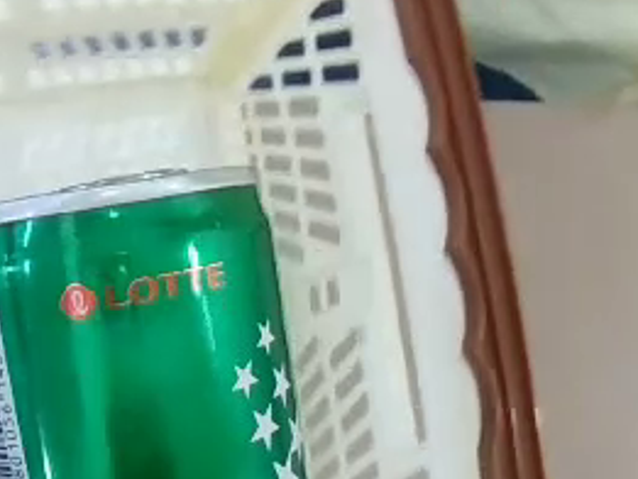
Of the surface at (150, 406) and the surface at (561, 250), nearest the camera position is the surface at (150, 406).
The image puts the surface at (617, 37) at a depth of 552 mm.
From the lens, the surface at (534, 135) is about 500 mm away.
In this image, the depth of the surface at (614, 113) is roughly 525 mm.
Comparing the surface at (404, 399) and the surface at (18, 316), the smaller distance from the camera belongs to the surface at (18, 316).
